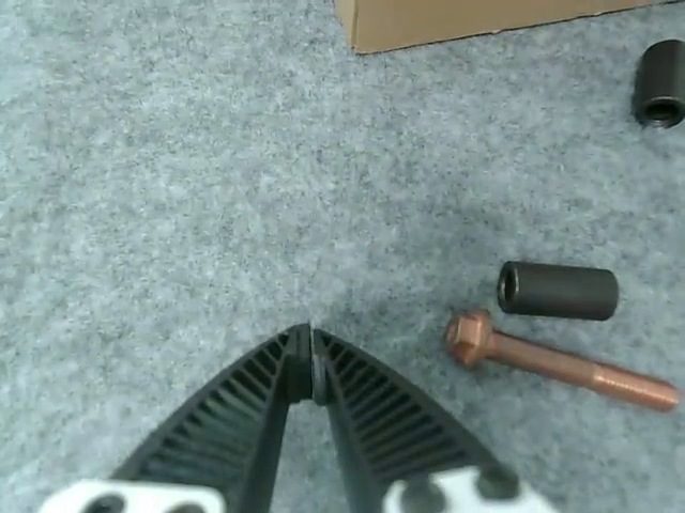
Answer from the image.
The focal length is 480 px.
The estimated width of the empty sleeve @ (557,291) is 1.7 cm.
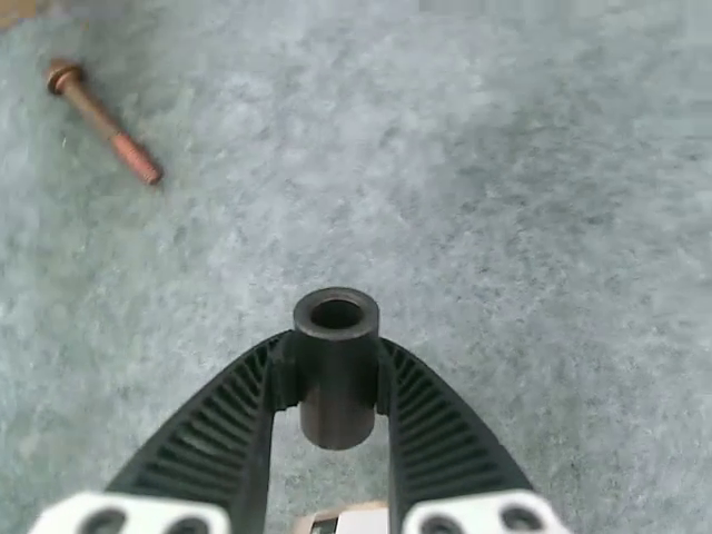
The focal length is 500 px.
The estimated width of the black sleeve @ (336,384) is 2.5 cm.
